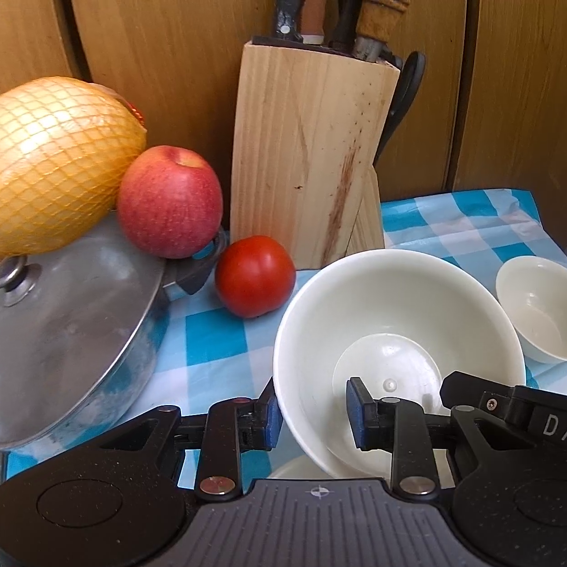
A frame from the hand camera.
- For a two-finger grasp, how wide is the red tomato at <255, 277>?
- 6.8 centimeters.
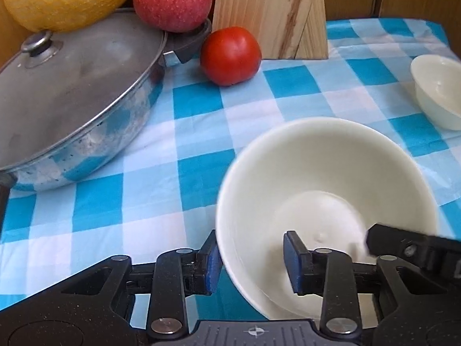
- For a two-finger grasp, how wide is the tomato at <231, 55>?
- 6.9 centimeters.
